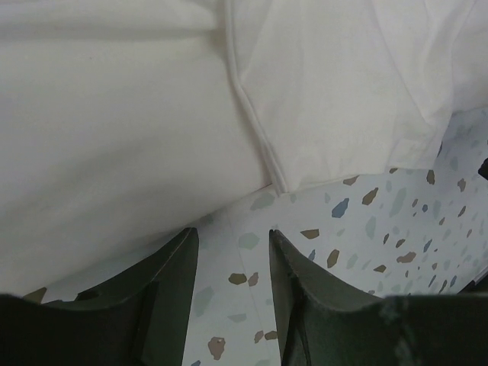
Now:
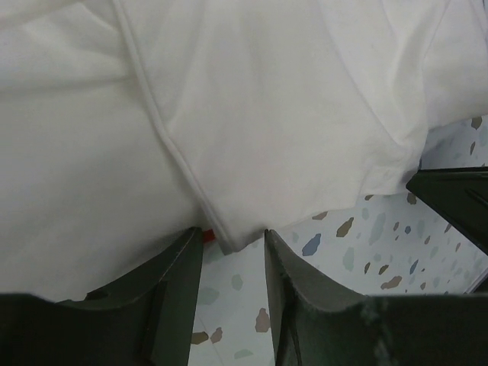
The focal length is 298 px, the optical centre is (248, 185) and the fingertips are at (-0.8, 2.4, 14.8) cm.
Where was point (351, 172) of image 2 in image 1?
[383, 140]
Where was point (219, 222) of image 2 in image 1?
[278, 164]
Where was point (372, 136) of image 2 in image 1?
[404, 109]
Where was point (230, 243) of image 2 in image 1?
[285, 184]
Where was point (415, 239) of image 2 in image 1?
[431, 218]
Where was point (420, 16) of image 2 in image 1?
[455, 3]
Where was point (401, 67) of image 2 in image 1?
[433, 50]
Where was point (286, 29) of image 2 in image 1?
[342, 3]
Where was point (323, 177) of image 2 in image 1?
[359, 141]
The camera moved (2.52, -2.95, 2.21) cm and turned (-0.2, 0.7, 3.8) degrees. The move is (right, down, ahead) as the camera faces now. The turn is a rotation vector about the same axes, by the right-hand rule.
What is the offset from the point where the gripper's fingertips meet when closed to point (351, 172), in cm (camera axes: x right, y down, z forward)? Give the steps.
In image 1: (383, 140)
Lens distortion: small
Corrected for the turn = (383, 140) rotated by (0.2, -0.7, -3.8) degrees = (375, 130)
Parallax in y = 130 - 172 = -42 px
Pixels from centre = 130 - 185 = -55 px
Depth = (focal length * move down - pixels from centre * move ahead) / parallax = (298 * (-2.95) - (-55) * 2.21) / (-42) = (-879.1 - (-121.55)) / (-42) = -757.55 / (-42) = 18.0 cm
Right of the camera = (x - centre x) * depth / focal length = (351 - 248) * 18.0 / 298 = 6.2 cm
Down from the camera = (y - centre y) * depth / focal length = (172 - 185) * 18.0 / 298 = -0.8 cm
Offset = (right, down, depth) - fingertips = (6.2, -0.8, 18.0) - (-0.8, 2.4, 14.8) = (7.0, -3.2, 3.2) cm
Would closing now pinch that exact spot? no
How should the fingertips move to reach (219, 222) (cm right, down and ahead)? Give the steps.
In image 1: (278, 164)
Lens distortion: small
Corrected for the turn = (278, 164) rotated by (0.2, -0.7, -3.8) degrees = (273, 161)
Parallax in y = 161 - 222 = -61 px
Pixels from centre = 161 - 185 = -24 px
Depth = (focal length * move down - pixels from centre * move ahead) / parallax = (298 * (-2.95) - (-24) * 2.21) / (-61) = (-879.1 - (-53.04)) / (-61) = -826.06 / (-61) = 13.5 cm
Right of the camera = (x - centre x) * depth / focal length = (219 - 248) * 13.5 / 298 = -1.3 cm
Down from the camera = (y - centre y) * depth / focal length = (222 - 185) * 13.5 / 298 = 1.7 cm
Offset = (right, down, depth) - fingertips = (-1.3, 1.7, 13.5) - (-0.8, 2.4, 14.8) = (-0.5, -0.7, -1.3) cm
Would closing now pinch that exact spot? maybe
